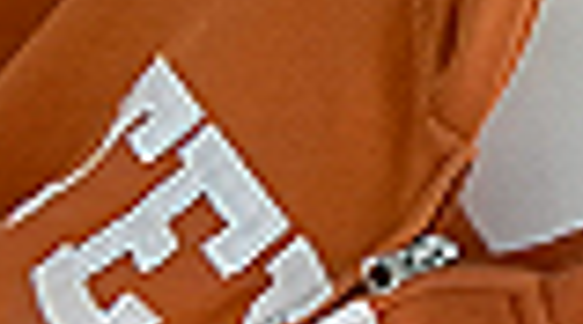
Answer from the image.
Relative to the camera, pixel x=77, y=55 is deeper than pixel x=498, y=25 by 85 millimeters.
Pixel x=424, y=18 appears at a camera distance of 246 millimeters.
Of the two, pixel x=180, y=3 and pixel x=498, y=33, the one nearest the camera is pixel x=498, y=33.
The camera is separated from pixel x=512, y=33 by 227 millimeters.
The estimated depth of pixel x=328, y=84 from the camera is 255 millimeters.
